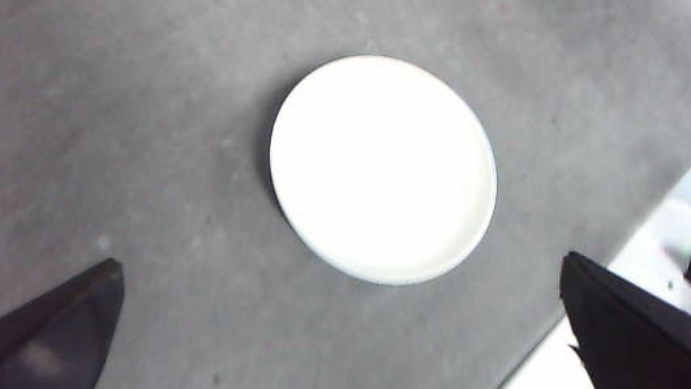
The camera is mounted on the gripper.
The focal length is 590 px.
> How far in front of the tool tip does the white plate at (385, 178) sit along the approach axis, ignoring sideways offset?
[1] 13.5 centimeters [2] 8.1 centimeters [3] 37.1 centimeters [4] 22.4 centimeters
[3]
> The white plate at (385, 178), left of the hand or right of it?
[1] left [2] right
[2]
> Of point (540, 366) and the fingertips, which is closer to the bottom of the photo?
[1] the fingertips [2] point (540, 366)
[2]
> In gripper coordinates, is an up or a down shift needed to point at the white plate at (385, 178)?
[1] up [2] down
[2]
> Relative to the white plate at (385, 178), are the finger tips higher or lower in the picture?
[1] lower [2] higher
[1]
